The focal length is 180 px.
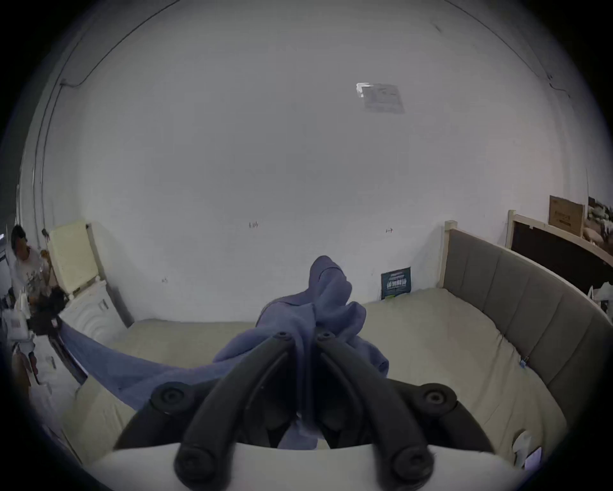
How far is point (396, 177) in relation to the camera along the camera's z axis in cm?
72.8

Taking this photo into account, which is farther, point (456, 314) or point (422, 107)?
point (422, 107)

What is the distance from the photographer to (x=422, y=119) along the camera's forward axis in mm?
637

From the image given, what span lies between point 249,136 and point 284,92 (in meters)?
0.257

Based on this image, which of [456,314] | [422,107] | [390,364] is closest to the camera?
[390,364]

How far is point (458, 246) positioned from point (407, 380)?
24.81 inches

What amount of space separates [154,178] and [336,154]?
0.900m

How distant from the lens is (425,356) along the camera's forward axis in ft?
1.493

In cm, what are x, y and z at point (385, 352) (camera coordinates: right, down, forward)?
(28.1, 37.9, 53.6)

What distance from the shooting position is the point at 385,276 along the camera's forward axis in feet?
2.833

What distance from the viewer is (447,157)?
692 millimetres

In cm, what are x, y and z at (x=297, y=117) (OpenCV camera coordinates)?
(-3.7, -53.9, 64.1)

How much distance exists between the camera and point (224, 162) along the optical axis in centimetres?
68.1

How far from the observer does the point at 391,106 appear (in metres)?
0.624

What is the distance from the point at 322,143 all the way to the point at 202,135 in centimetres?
54.1

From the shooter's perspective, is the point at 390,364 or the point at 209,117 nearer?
the point at 390,364

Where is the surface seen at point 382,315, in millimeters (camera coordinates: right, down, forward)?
(345, 314, 736)

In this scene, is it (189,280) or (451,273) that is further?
(189,280)

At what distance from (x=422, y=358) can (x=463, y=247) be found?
51.9 centimetres

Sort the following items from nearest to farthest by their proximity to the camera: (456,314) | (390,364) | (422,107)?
(390,364)
(456,314)
(422,107)

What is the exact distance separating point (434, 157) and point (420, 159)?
98mm

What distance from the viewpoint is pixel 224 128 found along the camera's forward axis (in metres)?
0.635

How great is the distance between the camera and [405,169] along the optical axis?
2.353ft
